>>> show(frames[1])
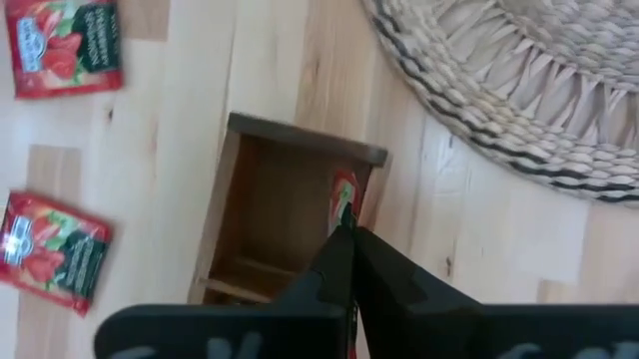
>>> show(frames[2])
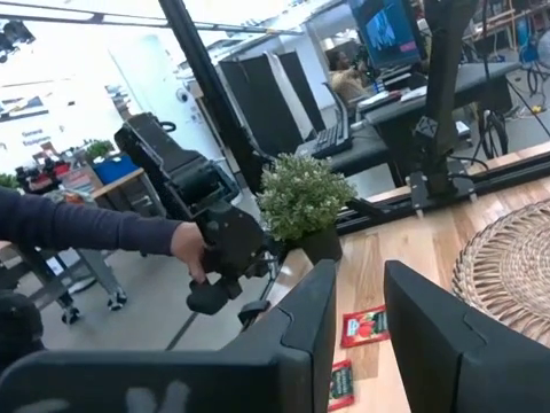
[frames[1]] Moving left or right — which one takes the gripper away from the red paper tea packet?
right
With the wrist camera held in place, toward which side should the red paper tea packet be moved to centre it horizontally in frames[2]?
left
